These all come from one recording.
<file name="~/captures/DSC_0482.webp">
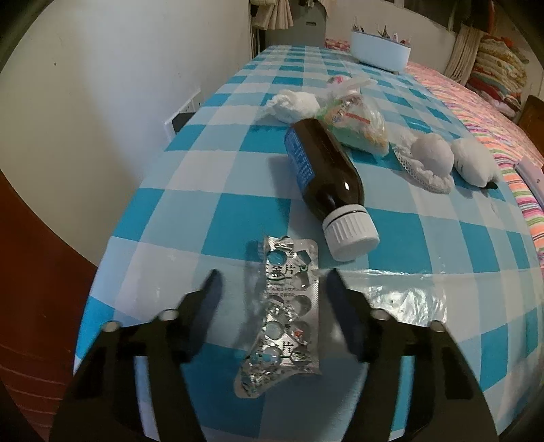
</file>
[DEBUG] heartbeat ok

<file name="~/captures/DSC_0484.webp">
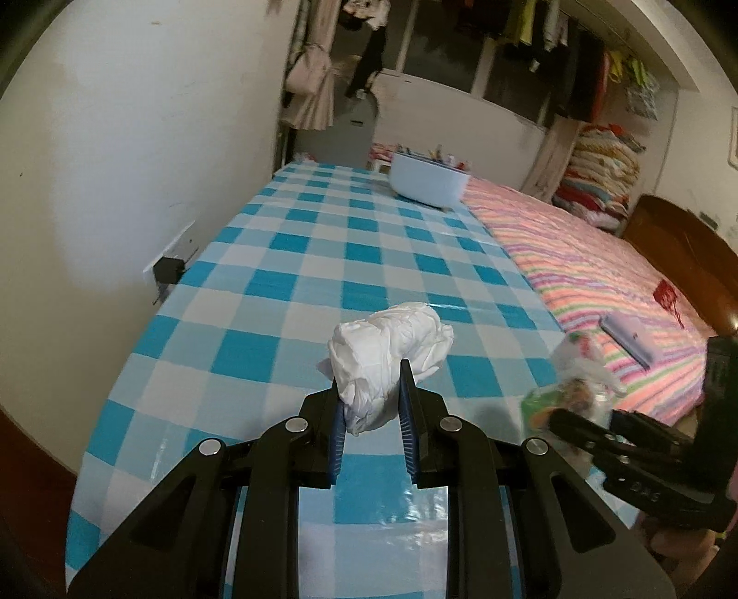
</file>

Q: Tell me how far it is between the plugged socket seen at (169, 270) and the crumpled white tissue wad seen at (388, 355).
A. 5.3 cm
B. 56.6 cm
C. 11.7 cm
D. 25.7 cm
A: B. 56.6 cm
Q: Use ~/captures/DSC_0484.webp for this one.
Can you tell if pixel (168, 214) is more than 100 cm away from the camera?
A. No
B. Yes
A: A. No
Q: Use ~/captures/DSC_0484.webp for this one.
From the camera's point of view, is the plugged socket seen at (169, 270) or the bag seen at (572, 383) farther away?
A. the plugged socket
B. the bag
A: A. the plugged socket
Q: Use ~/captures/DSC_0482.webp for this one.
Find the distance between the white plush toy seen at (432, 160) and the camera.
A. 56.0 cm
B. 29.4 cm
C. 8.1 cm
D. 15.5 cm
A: D. 15.5 cm
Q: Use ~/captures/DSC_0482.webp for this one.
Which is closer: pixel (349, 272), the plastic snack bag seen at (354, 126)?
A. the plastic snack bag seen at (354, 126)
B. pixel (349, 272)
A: B. pixel (349, 272)
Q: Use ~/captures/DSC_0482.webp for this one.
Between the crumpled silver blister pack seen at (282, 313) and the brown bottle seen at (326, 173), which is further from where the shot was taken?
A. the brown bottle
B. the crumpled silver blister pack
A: A. the brown bottle
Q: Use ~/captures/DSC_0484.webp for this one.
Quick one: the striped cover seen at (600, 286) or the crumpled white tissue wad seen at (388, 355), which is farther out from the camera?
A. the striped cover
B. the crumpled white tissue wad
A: A. the striped cover
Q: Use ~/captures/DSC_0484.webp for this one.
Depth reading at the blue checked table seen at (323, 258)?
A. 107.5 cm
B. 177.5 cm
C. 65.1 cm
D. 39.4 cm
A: D. 39.4 cm
